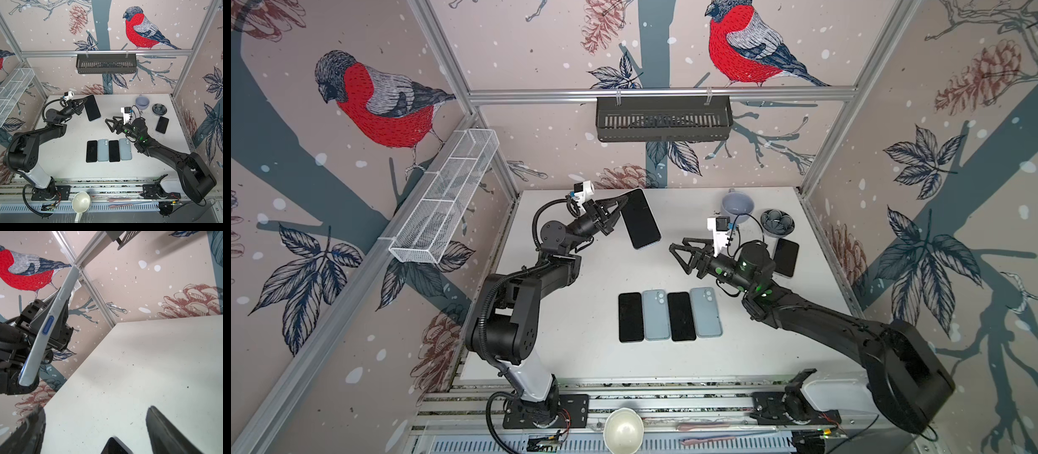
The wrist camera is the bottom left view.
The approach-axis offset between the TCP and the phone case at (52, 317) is 6.6 cm.
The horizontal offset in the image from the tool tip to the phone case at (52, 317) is 4.5 cm left.
